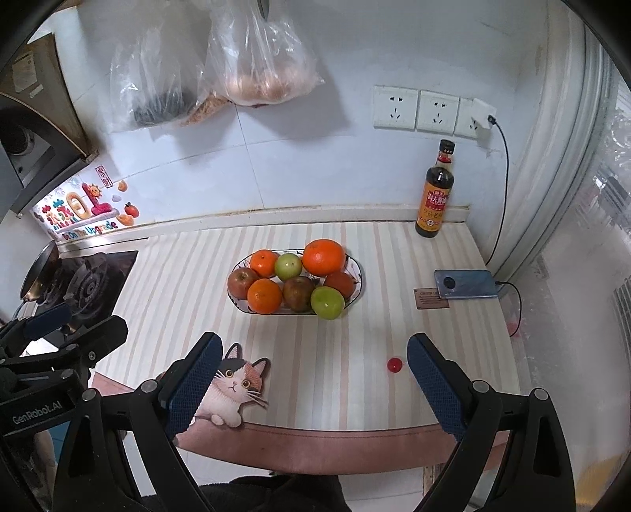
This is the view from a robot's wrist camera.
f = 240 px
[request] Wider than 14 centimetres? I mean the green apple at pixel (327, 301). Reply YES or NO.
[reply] NO
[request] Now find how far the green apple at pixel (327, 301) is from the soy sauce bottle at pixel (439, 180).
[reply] 34.0 centimetres
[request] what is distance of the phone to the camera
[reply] 46.7 centimetres
